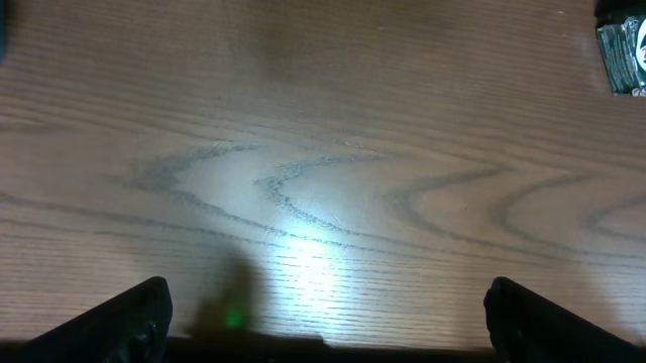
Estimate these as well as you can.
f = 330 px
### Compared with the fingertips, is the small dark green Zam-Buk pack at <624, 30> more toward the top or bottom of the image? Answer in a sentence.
The small dark green Zam-Buk pack at <624, 30> is closer to the top edge than the fingertips.

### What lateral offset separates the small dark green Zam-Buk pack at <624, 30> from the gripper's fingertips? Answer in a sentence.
The lateral offset of the small dark green Zam-Buk pack at <624, 30> from the gripper fingertips is 226 millimeters to the right.

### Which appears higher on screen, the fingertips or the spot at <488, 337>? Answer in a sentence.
In the picture, the fingertips appear higher than the spot at <488, 337>.

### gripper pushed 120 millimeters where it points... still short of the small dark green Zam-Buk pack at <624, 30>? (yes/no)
yes

